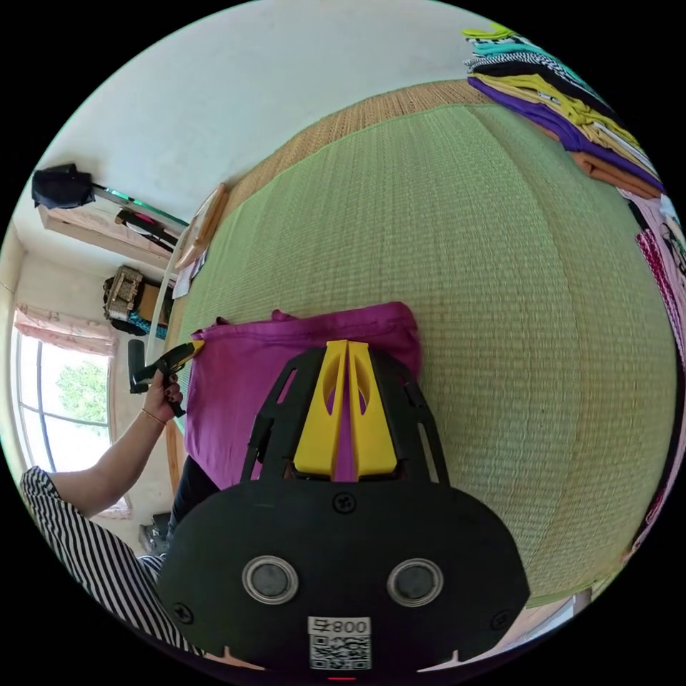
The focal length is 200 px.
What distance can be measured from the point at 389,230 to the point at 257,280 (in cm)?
28.6

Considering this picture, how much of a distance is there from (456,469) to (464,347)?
0.113 meters

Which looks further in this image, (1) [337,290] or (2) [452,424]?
(1) [337,290]

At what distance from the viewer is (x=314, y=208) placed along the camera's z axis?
0.326 meters

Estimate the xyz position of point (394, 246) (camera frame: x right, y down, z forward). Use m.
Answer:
(0.059, -0.123, 0.223)

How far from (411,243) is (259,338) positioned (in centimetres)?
28.0

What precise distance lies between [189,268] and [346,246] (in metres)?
0.973

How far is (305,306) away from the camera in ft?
0.936

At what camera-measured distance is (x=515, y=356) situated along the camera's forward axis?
13.8 cm

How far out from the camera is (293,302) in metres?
0.303

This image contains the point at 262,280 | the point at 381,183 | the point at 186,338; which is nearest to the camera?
the point at 381,183

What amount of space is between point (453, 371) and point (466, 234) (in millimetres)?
152

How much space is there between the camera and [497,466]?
126mm

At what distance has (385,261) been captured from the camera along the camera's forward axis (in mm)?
227

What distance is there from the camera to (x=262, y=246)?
0.401 metres

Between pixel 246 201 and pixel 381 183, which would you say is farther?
pixel 246 201

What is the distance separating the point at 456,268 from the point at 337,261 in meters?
0.160

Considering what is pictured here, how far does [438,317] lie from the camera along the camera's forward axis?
0.184 metres

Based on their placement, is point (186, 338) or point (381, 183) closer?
point (381, 183)

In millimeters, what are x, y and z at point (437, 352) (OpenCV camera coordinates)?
(86, 5, 178)

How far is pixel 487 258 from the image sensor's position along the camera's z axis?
161 mm

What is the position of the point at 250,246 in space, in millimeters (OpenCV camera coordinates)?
(-246, -257, 439)

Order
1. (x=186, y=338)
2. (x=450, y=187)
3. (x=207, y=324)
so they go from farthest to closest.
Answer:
(x=186, y=338)
(x=207, y=324)
(x=450, y=187)
